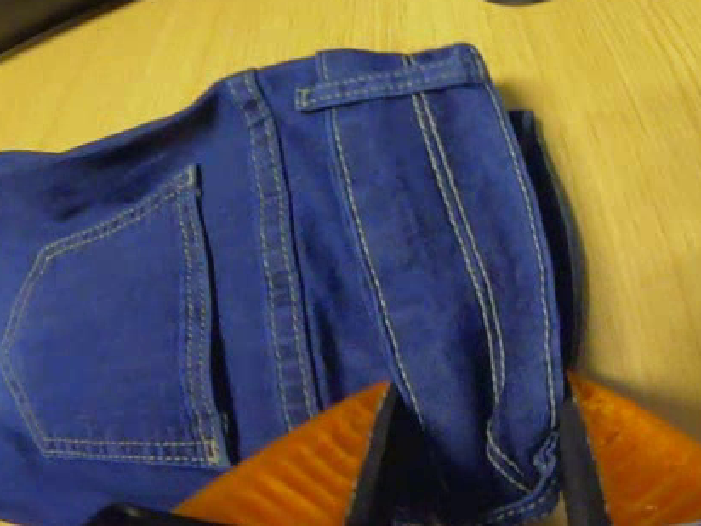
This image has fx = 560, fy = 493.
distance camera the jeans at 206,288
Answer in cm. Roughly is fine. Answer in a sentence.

It's about 17 cm away.

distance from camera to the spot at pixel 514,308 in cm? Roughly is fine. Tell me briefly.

13 cm, roughly.

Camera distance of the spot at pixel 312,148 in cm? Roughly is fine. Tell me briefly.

Somewhere near 17 cm.

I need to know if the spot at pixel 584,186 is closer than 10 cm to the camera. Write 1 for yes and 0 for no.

0

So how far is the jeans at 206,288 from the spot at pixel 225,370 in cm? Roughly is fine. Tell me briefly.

Close to 3 cm.

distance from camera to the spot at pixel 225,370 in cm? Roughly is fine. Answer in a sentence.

It's about 16 cm away.

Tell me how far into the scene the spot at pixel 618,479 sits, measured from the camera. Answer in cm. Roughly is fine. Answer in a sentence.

I'd say 9 cm.

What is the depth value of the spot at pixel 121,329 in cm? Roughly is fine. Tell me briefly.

Somewhere near 18 cm.

